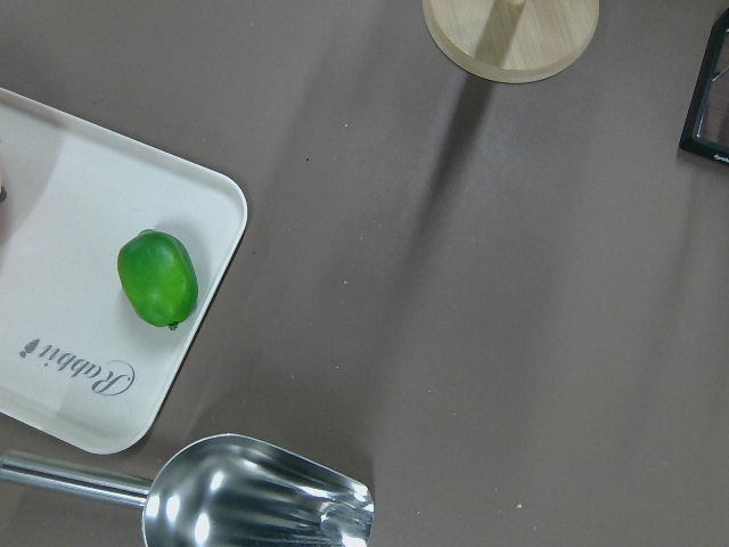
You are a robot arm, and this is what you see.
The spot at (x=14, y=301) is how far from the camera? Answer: Its depth is about 399 millimetres.
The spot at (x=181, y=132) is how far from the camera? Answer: Its depth is about 431 millimetres.
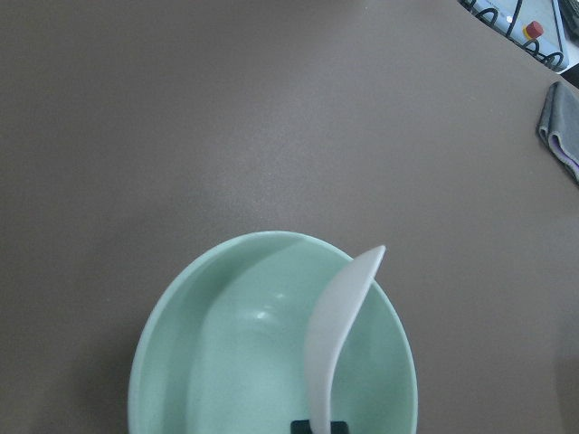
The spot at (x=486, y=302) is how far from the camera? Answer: Its depth is about 338 millimetres.
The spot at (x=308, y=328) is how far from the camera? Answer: Its depth is about 173 millimetres.
